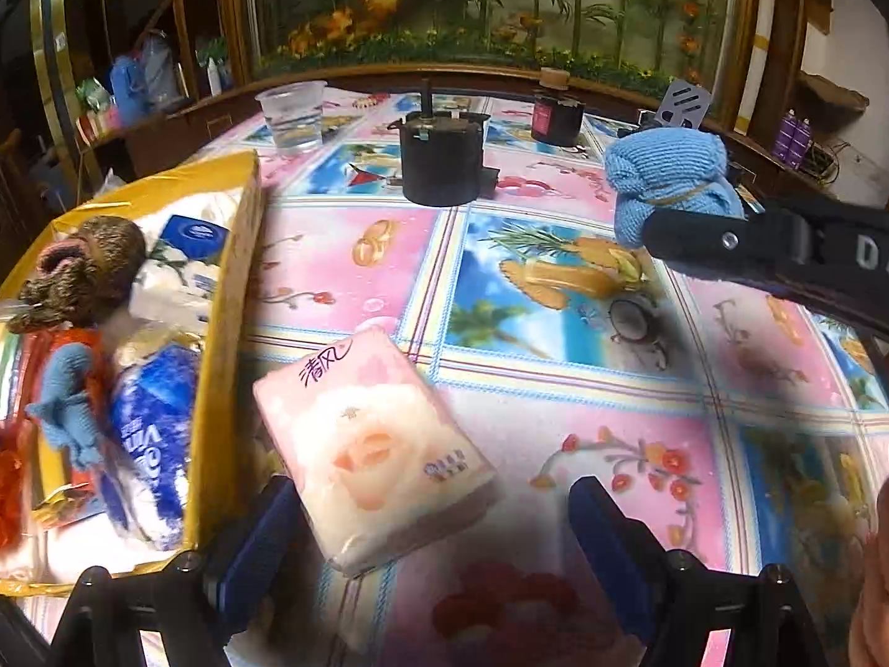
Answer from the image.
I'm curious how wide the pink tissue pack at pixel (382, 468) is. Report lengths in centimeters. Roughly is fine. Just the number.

5

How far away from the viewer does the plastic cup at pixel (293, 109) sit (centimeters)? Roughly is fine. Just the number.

31

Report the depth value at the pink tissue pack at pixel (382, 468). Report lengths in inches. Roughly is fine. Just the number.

4

